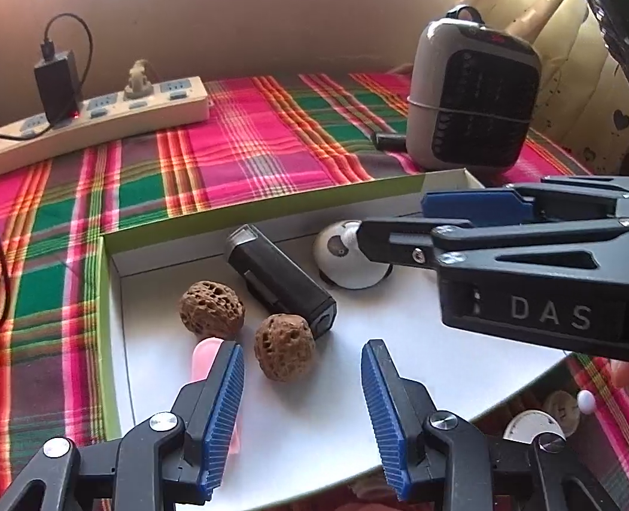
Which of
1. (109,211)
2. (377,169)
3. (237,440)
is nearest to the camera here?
(237,440)

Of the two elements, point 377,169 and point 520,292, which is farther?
point 377,169

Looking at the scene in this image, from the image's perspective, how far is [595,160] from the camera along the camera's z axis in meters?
0.703

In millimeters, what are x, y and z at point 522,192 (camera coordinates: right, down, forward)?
(97, -29, 150)

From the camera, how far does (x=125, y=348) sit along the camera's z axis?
163 mm

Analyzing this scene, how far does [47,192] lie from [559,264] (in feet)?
1.107

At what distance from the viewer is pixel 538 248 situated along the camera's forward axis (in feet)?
0.264

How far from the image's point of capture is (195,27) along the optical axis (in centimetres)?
41.7

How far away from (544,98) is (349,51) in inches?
17.17

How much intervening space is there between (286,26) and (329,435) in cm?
51.4

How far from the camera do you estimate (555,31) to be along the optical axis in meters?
0.451

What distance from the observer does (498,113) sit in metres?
0.259

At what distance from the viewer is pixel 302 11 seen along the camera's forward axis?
0.446 m

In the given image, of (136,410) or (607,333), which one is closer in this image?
(607,333)

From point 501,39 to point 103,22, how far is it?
47.3 cm

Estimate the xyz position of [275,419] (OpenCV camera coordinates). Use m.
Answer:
(-0.017, 0.072, 0.150)

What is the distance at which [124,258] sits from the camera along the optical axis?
0.184m

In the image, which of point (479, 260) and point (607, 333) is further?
point (479, 260)

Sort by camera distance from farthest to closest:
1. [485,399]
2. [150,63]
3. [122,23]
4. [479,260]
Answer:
[150,63]
[122,23]
[485,399]
[479,260]

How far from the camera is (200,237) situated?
0.646 feet

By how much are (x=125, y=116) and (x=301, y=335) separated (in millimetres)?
282

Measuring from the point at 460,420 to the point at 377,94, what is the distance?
1.420 feet

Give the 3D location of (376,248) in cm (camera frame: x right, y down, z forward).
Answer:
(2.5, -0.3, 14.6)
